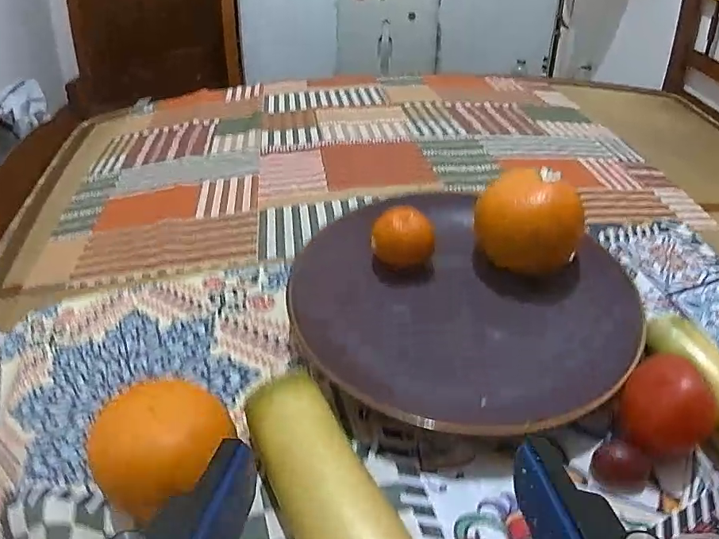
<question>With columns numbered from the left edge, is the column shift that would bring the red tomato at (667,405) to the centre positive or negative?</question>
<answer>negative</answer>
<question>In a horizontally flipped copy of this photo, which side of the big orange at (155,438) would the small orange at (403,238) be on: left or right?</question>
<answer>left</answer>
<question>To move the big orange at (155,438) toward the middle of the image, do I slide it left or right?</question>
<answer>right</answer>
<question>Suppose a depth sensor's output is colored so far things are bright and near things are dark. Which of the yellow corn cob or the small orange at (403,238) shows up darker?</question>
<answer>the yellow corn cob</answer>
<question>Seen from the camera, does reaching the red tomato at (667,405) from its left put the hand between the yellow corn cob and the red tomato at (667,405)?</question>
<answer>yes</answer>
